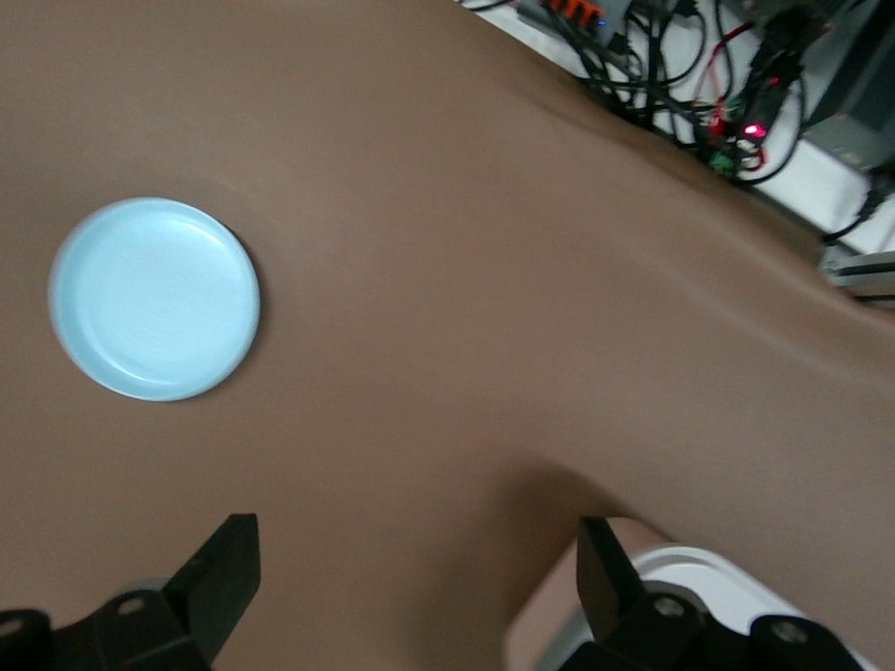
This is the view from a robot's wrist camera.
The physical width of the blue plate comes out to 7.5 inches.
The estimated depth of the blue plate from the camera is 19.8 inches.
